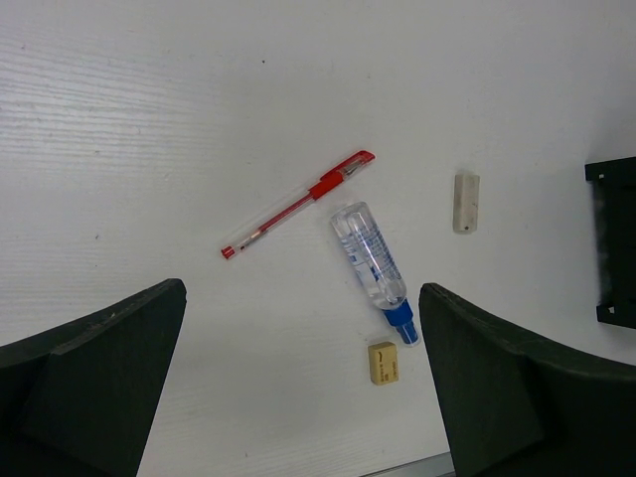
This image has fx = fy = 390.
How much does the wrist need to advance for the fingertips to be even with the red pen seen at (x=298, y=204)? roughly 13.8 centimetres
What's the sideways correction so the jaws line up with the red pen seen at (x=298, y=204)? left by 0.7 centimetres
